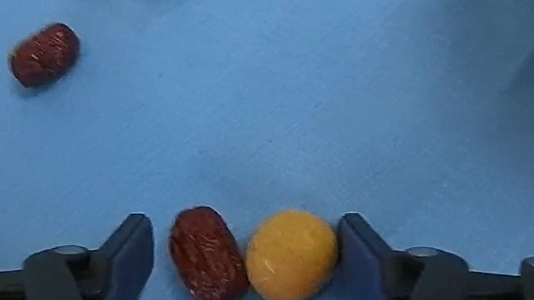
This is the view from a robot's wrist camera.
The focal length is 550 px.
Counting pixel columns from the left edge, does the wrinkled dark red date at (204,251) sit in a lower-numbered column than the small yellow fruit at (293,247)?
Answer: yes
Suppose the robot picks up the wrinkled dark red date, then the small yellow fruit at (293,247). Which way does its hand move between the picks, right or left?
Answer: right
